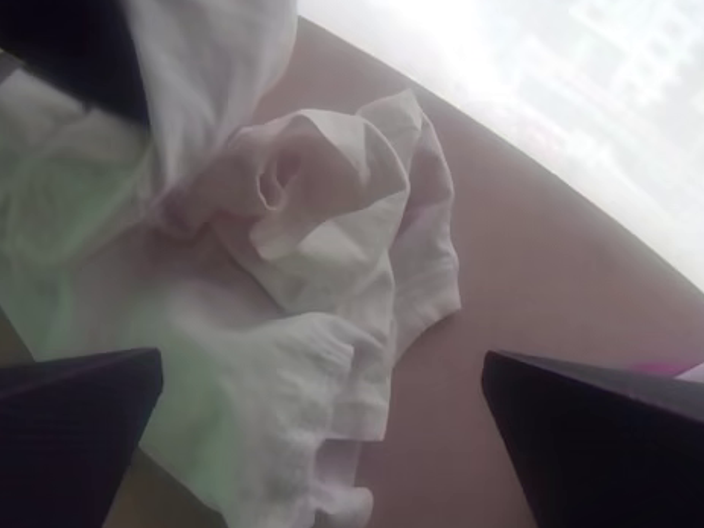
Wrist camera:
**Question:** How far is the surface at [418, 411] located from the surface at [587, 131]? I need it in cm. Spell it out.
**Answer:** Thirty-four centimetres.

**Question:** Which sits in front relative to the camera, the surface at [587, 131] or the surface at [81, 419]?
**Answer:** The surface at [81, 419].

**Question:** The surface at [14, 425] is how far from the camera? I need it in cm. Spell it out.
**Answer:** Five centimetres.

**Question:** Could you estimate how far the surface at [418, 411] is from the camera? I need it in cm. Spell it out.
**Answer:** Thirty centimetres.

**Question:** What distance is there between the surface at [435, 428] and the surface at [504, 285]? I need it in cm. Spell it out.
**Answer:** Eleven centimetres.

